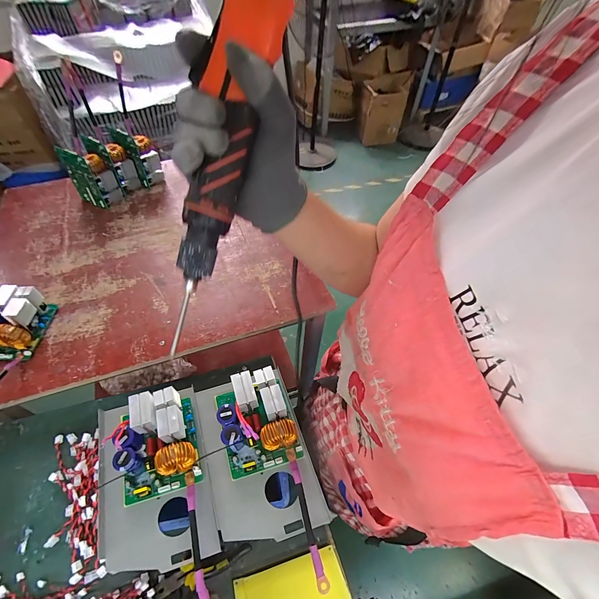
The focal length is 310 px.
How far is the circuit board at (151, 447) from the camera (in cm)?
49.7
